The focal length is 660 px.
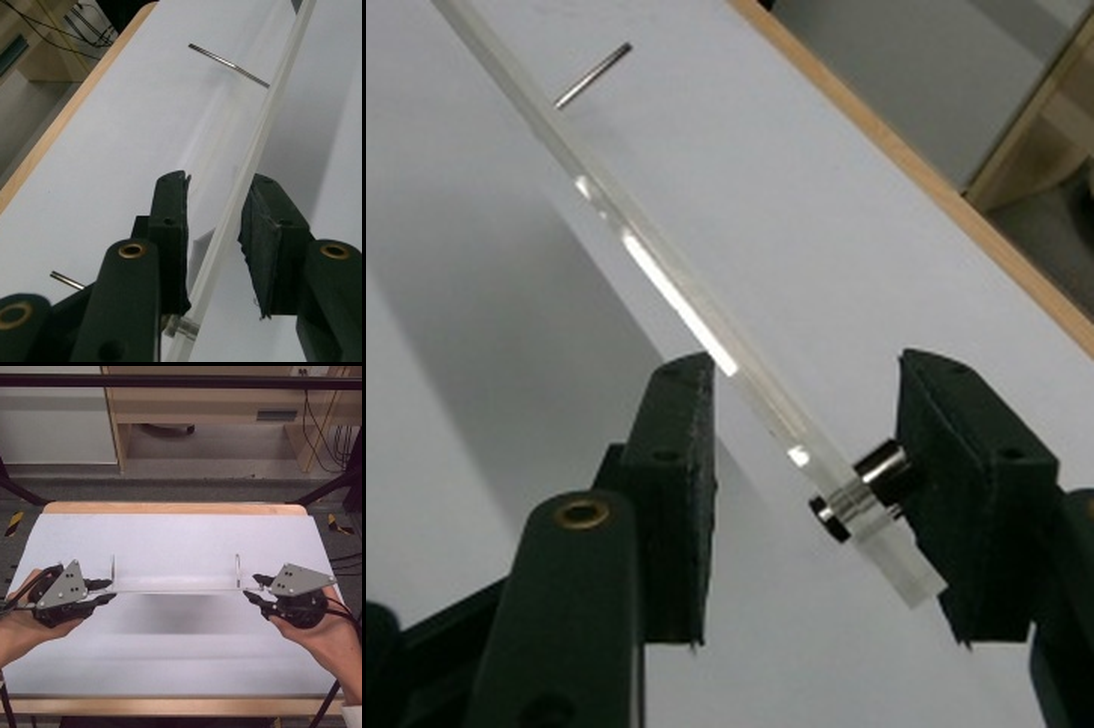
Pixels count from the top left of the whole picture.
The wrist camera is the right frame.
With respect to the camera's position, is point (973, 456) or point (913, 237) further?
point (913, 237)

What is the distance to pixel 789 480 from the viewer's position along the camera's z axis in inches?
12.00

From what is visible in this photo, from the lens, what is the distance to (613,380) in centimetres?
30.9

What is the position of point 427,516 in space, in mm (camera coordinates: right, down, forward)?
(-112, 57, 248)

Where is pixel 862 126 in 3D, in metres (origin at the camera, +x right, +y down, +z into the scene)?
(0.113, -0.204, 0.561)

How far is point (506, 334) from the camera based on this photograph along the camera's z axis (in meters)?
0.31

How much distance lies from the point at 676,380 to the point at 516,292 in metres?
0.25

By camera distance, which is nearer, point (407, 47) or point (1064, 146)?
point (407, 47)

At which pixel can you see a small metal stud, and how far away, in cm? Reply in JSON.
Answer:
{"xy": [862, 492], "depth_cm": 9.3}

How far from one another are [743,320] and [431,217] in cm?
16.7

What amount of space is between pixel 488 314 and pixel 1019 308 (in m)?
0.33

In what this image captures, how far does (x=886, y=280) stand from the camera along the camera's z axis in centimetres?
41.4

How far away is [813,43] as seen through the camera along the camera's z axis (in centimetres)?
170.5

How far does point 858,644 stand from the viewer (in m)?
0.27

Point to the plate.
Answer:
(700,326)

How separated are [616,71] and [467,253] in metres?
0.21

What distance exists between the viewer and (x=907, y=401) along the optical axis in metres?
0.10

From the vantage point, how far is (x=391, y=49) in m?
0.41
